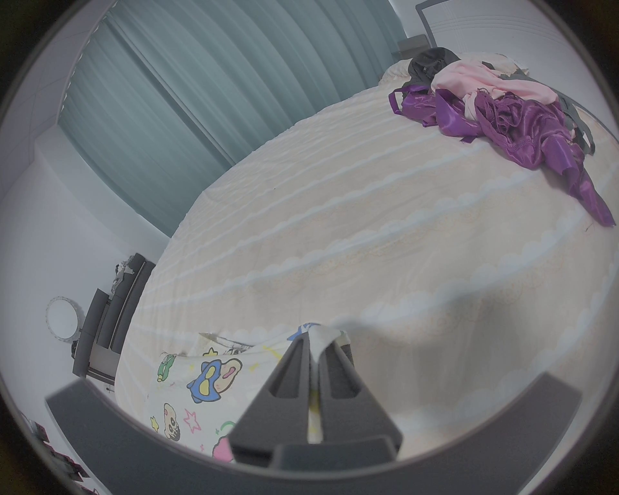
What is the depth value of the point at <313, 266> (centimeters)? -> 17.2cm
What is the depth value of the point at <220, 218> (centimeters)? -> 44.6cm
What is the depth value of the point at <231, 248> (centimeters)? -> 29.2cm
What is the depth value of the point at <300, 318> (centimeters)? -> 14.3cm
